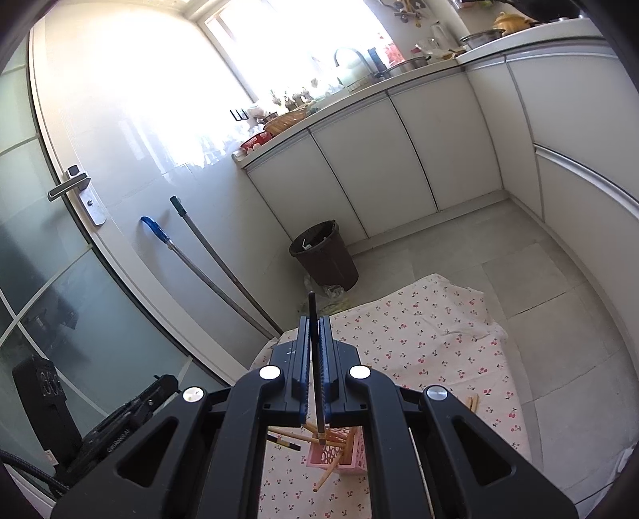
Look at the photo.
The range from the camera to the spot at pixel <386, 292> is 104.8 cm.
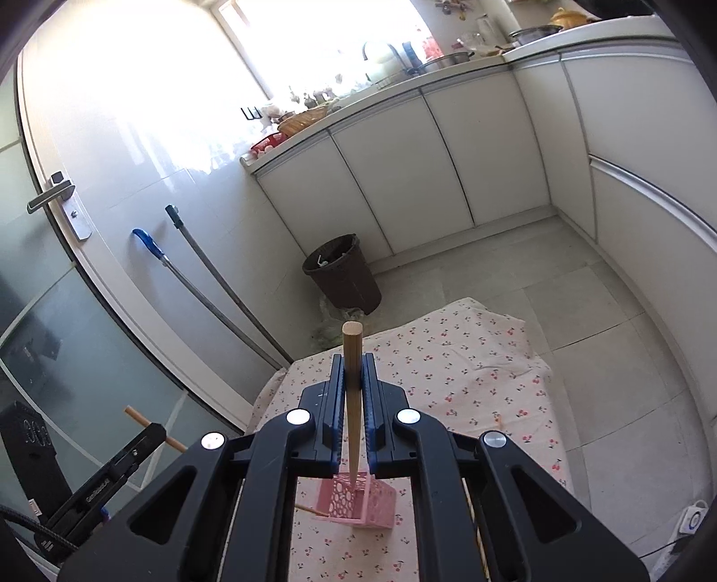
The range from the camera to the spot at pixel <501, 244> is 109.8 cm.
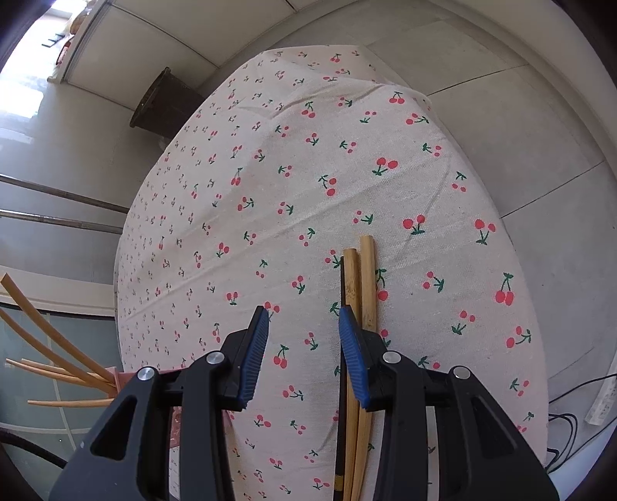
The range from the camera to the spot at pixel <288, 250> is 17.0 cm.
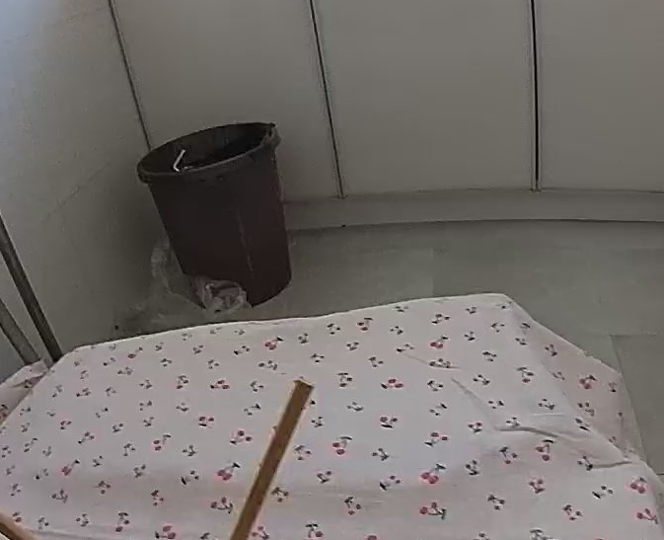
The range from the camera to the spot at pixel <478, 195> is 125.8 cm.
